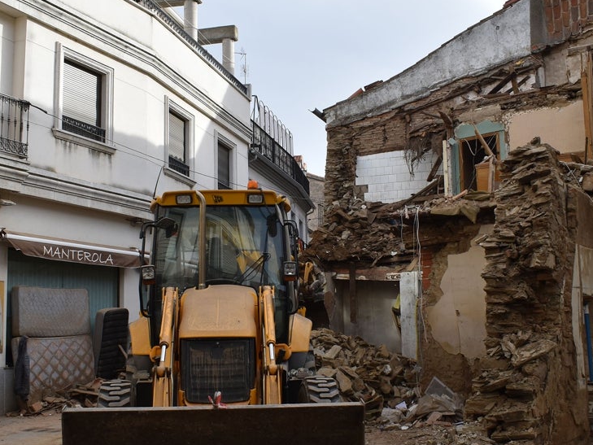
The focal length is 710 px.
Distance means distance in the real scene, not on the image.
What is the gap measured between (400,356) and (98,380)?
19.6 feet

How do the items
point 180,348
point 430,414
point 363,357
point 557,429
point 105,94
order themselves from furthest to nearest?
point 105,94 → point 363,357 → point 430,414 → point 557,429 → point 180,348

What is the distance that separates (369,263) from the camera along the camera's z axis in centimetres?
1756

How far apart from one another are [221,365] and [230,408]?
2.70 ft

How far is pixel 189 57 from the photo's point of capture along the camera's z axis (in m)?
19.3

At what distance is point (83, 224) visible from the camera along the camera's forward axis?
49.3ft

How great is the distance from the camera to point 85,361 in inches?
549

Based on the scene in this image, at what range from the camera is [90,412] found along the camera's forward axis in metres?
5.33

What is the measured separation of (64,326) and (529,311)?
9108 millimetres

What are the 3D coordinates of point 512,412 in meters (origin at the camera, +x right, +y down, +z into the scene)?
(2.28, 2.00, 7.48)

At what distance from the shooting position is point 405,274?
560 inches

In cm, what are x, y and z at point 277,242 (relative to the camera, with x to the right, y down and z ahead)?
(-19, 21, 737)

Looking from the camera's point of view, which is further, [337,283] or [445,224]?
[337,283]

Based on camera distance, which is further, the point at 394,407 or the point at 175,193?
the point at 394,407

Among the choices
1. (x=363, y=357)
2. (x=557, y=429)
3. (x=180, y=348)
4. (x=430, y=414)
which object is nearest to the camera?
(x=180, y=348)

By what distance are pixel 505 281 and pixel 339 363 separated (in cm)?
471

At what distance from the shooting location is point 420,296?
12439mm

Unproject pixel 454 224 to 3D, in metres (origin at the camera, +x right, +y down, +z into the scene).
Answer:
(2.54, 0.04, 11.50)

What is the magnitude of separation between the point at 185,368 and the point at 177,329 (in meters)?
0.40

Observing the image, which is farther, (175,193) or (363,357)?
(363,357)

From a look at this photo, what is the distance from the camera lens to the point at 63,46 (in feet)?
48.4

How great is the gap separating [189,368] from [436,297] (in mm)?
6292

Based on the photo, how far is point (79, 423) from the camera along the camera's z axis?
209 inches
